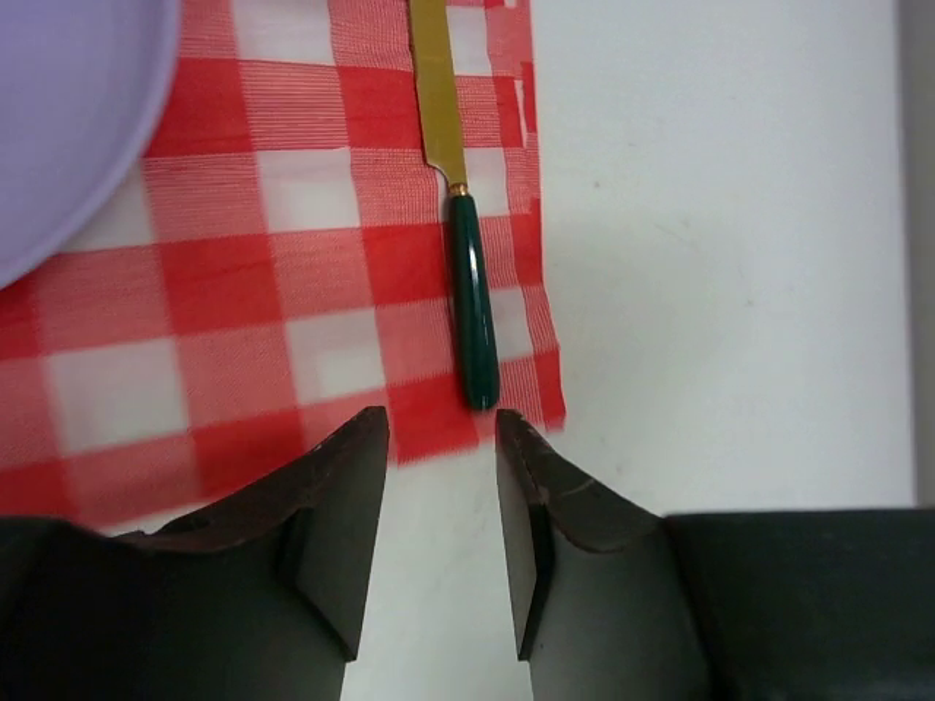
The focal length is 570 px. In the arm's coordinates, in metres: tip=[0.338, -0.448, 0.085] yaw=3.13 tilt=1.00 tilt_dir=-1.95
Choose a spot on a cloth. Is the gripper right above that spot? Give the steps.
Cloth: at (252, 295)
Spot straight below the gripper: (360, 405)
Gap right in the image ≈ -0.040 m
Gap up in the image ≈ 0.037 m
Image right, in the arm's axes = (cos(yaw), sin(yaw)) = (cos(3.13), sin(3.13)) = (-1.000, 0.012)
Image up, in the arm's axes = (-sin(yaw), cos(yaw)) = (-0.012, -1.000)
Move = gap right × image right + gap up × image up = -0.040 × (-1.000, 0.012) + 0.037 × (-0.012, -1.000) = (0.040, -0.037) m
Goal = tip + move = (0.338, -0.448) + (0.040, -0.037) = (0.378, -0.485) m
Distance to move = √(0.040² + (-0.037)²) = 0.054 m
Lined up (within 0.02 m)? 0.054 ≥ 0.02, so no
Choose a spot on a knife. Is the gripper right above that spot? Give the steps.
Knife: at (475, 343)
Spot straight below the gripper: (360, 405)
Gap right in the image ≈ 0.035 m
Gap up in the image ≈ 0.021 m
Image right, in the arm's axes = (cos(yaw), sin(yaw)) = (cos(3.13), sin(3.13)) = (-1.000, 0.012)
Image up, in the arm's axes = (-sin(yaw), cos(yaw)) = (-0.012, -1.000)
Move = gap right × image right + gap up × image up = 0.035 × (-1.000, 0.012) + 0.021 × (-0.012, -1.000) = (-0.035, -0.021) m
Goal = tip + move = (0.338, -0.448) + (-0.035, -0.021) = (0.303, -0.469) m
Distance to move = √((-0.035)² + (-0.021)²) = 0.041 m
Lined up (within 0.02 m)? 0.041 ≥ 0.02, so no
